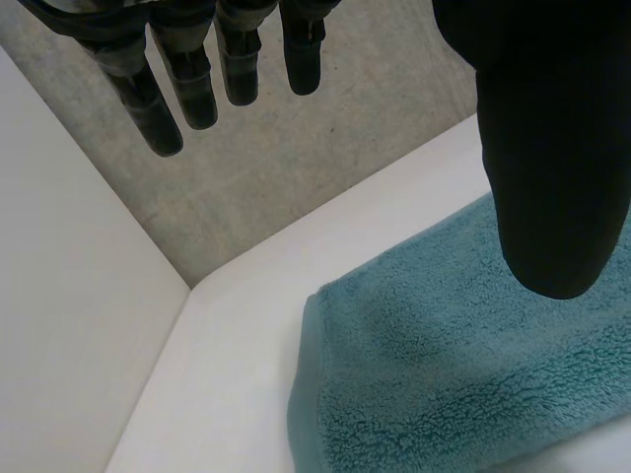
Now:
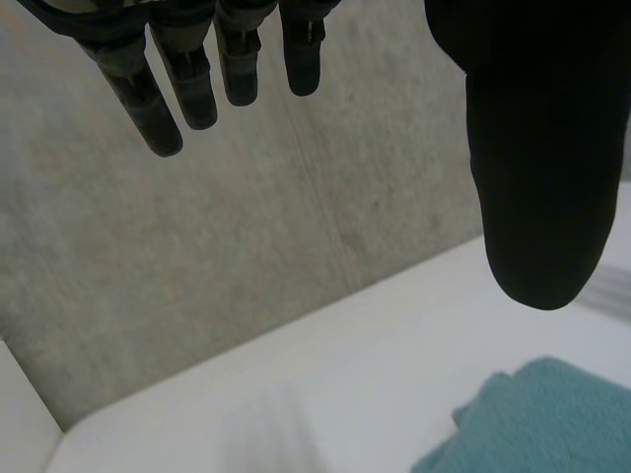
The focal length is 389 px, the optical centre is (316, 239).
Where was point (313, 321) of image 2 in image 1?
[422, 153]
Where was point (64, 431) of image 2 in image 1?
[191, 288]
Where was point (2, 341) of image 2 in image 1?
[122, 203]
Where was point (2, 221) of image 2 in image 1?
[96, 83]
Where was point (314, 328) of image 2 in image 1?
[424, 156]
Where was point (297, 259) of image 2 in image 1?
[395, 86]
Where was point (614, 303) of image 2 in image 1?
out of view
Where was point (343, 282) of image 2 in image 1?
[452, 107]
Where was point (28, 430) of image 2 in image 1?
[160, 278]
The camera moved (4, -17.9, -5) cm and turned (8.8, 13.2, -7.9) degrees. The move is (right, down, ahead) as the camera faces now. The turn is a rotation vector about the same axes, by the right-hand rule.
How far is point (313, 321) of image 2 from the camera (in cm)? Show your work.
Match in image 1: (422, 153)
Lens distortion: small
Corrected for the turn = (422, 153) rotated by (-8.8, -13.2, 7.9) degrees = (335, 225)
Disparity in y = 225 - 321 = -96 px
Pixels from centre = 225 - 239 = -14 px
Depth = (focal length × move down - pixels from centre × move ahead) / disparity = (389 × (-17.9) - (-14) × (-5)) / (-96) = (-6963.1 - 70) / (-96) = -7033.1 / (-96) = 73.3 cm
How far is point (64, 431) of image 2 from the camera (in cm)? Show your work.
Match in image 1: (191, 288)
Lens distortion: small
Corrected for the turn = (191, 288) rotated by (-8.8, -13.2, 7.9) degrees = (65, 332)
Disparity in y = 332 - 431 = -99 px
Pixels from centre = 332 - 239 = 93 px
Depth = (focal length × move down - pixels from centre × move ahead) / disparity = (389 × (-17.9) - 93 × (-5)) / (-99) = (-6963.1 - (-465)) / (-99) = -6498.1 / (-99) = 65.6 cm
